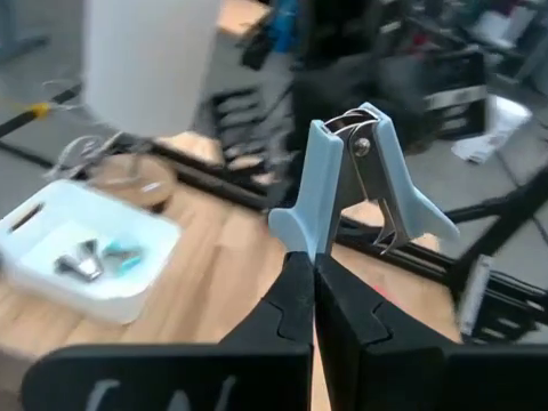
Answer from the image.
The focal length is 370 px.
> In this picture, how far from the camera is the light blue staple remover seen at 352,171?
~120 millimeters
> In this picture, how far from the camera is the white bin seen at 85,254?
~518 millimeters
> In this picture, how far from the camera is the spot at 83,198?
~536 millimeters
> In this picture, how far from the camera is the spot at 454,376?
~36 millimeters
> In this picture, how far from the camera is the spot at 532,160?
~4315 millimeters
